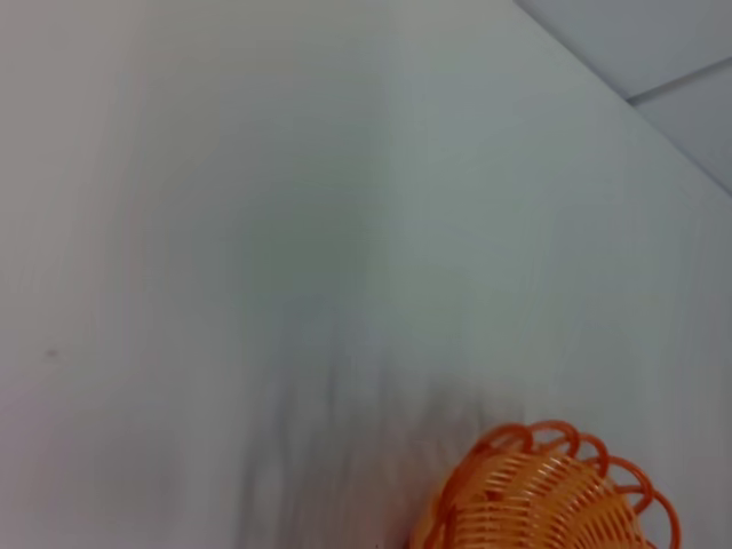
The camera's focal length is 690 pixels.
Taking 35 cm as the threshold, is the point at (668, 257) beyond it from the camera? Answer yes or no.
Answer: Yes.
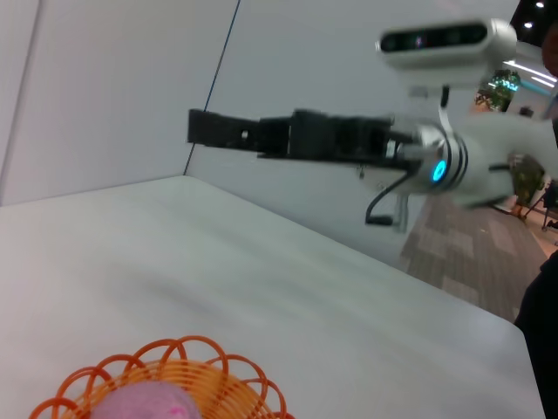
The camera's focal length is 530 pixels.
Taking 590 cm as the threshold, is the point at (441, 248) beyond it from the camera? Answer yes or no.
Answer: No.
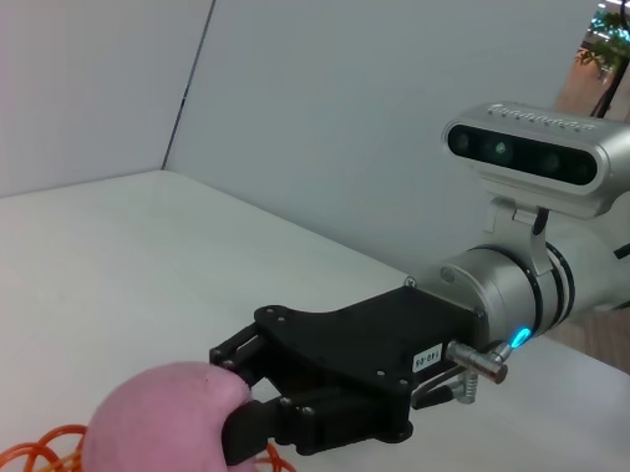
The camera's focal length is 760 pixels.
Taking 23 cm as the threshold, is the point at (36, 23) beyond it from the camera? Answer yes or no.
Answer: Yes.
